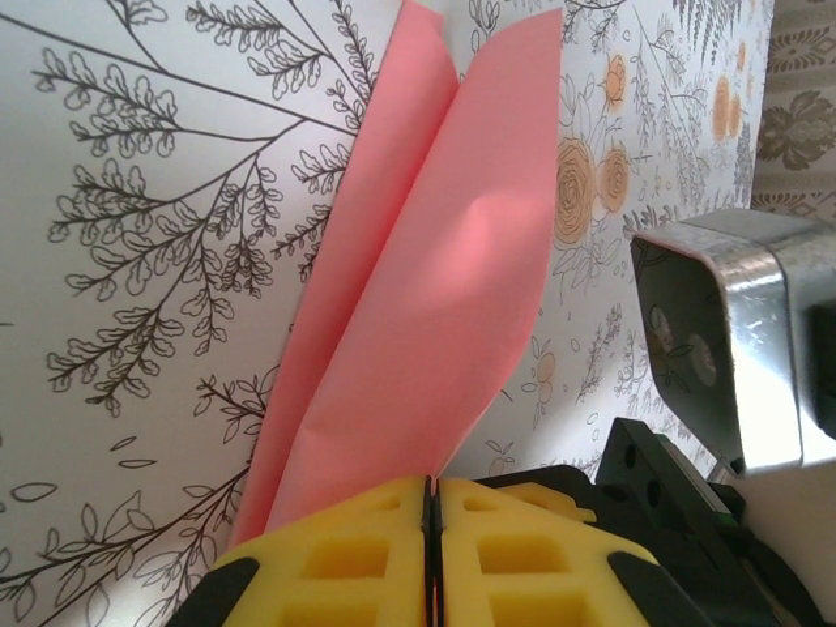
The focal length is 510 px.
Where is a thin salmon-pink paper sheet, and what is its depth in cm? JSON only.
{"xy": [413, 325], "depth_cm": 10.7}
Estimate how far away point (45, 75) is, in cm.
6.9
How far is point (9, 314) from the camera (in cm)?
6.9
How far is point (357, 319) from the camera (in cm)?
10.6
